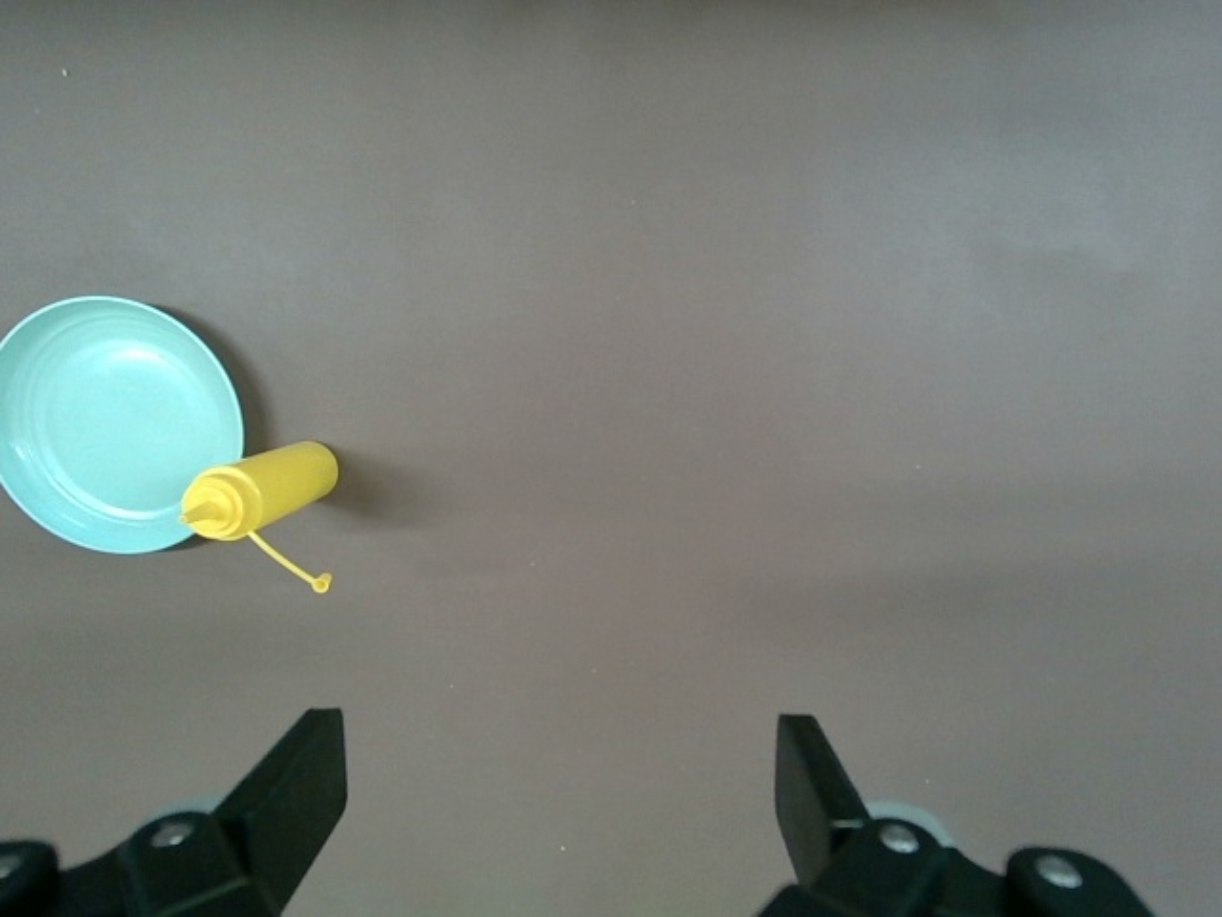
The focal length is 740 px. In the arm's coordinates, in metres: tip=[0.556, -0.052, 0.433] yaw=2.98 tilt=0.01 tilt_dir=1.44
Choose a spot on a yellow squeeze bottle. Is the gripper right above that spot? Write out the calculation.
Yellow squeeze bottle: pixel (239, 497)
Spot straight below the gripper: (596, 465)
Offset right in the image: about -0.214 m
Offset up in the image: about 0.004 m
Image right, in the arm's axes = (cos(yaw), sin(yaw)) = (cos(2.98), sin(2.98)) = (-0.987, 0.161)
Image up, in the arm's axes = (-sin(yaw), cos(yaw)) = (-0.161, -0.987)
Move = offset right * image right + offset up * image up = -0.214 * (-0.987, 0.161) + 0.004 * (-0.161, -0.987) = (0.211, -0.038) m
Target = tip + move = (0.556, -0.052) + (0.211, -0.038) = (0.767, -0.090) m
Distance to move = sqrt(0.211^2 + (-0.038)^2) = 0.214 m
Lined up (within 0.02 m)? 0.214 >= 0.02, so no
